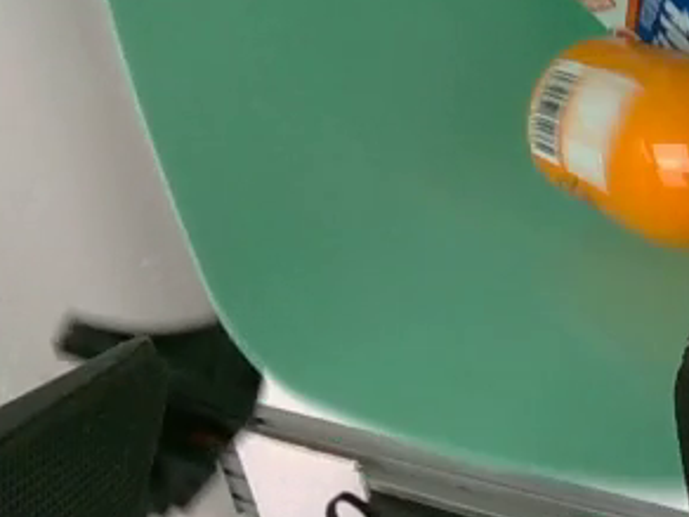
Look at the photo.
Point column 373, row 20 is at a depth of 33 centimeters.
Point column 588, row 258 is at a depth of 32 centimeters.
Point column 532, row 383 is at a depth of 26 centimeters.
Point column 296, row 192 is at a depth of 32 centimeters.
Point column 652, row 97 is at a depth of 30 centimeters.
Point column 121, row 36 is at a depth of 29 centimeters.
